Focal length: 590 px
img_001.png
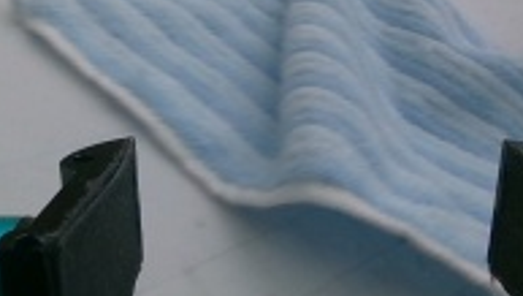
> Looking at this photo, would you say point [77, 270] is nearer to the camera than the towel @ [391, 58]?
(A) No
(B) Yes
B
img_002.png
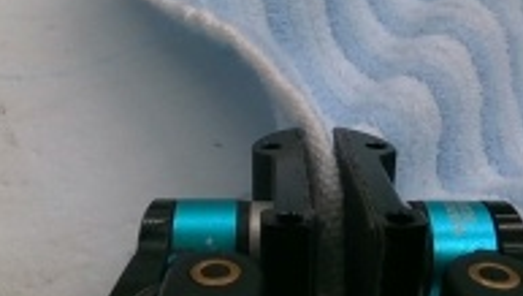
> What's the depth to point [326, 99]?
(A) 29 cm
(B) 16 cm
B
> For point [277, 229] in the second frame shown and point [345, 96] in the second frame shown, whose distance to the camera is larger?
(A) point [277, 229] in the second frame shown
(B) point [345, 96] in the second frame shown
B
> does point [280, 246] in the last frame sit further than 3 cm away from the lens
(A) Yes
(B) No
A
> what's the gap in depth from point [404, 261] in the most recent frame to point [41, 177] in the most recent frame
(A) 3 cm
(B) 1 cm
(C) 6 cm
C
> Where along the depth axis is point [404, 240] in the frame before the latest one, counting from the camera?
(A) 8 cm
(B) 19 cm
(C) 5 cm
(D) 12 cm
B
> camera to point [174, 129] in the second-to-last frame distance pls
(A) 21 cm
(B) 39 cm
A
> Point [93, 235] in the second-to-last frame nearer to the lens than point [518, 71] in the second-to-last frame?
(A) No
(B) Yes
B
